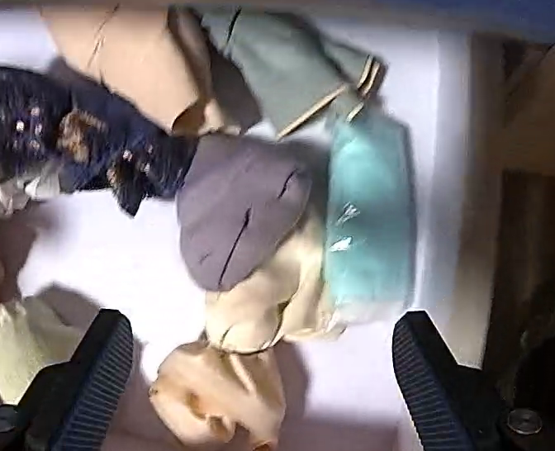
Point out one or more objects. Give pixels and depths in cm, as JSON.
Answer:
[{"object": "peach roll", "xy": [223, 391], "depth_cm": 24.3}]

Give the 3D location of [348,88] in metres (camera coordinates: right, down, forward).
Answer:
(0.037, -0.071, 0.260)

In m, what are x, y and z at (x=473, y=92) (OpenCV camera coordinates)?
(0.089, -0.059, 0.213)

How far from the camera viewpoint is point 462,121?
0.731 ft

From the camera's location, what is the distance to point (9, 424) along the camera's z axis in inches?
2.91

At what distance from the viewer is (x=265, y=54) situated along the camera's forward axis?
26.3 centimetres

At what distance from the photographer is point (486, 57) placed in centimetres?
21.3

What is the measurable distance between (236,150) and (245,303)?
0.074m

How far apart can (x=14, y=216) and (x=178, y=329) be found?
134 millimetres

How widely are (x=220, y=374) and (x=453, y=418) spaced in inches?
7.03

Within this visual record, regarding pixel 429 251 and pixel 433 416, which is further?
pixel 429 251

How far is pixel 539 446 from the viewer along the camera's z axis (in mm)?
70

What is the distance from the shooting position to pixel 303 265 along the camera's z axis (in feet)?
0.846

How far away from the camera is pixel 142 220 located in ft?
0.984

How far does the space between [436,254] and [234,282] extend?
0.326ft

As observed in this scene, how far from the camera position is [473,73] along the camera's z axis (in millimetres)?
214

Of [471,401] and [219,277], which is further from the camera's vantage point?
[219,277]

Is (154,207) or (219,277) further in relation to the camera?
(154,207)
